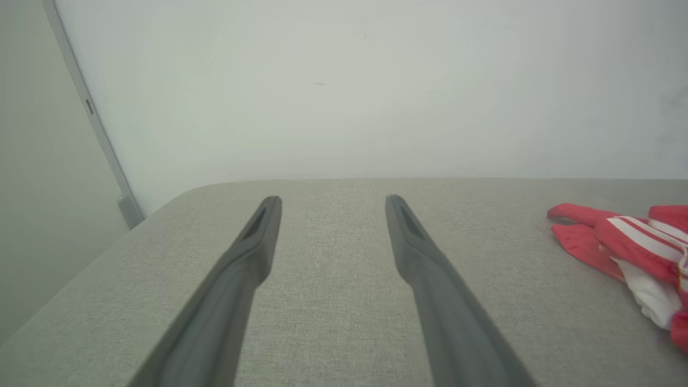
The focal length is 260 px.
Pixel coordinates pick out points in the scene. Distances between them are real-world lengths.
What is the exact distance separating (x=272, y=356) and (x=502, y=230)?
0.963 ft

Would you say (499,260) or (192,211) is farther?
(192,211)

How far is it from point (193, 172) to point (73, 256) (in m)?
0.35

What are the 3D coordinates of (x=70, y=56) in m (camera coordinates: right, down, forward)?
(-0.653, -0.318, 0.601)

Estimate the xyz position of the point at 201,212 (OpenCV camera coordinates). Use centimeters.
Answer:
(-22.8, 4.1, 43.1)

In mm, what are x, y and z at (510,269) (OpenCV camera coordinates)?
(177, 86, 269)

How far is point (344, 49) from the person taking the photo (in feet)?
1.88

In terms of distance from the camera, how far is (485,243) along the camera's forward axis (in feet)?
1.00

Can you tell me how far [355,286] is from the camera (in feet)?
0.87

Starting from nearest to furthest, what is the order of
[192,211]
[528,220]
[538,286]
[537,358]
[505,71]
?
[537,358] < [538,286] < [528,220] < [192,211] < [505,71]

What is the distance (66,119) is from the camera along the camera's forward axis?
0.61 m

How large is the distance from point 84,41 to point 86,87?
114 millimetres

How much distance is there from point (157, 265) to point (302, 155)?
436mm

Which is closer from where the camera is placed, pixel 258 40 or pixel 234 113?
pixel 258 40

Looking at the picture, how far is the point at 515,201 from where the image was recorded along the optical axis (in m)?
0.39

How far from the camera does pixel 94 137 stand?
678 mm

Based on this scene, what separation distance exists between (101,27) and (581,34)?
3.494 feet

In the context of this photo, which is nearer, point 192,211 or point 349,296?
point 349,296

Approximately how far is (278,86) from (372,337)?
1.862ft

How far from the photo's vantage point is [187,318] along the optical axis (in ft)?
0.19

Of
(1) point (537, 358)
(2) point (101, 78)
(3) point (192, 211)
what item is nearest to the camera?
(1) point (537, 358)

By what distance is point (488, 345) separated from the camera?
0.05m

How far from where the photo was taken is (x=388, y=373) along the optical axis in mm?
196
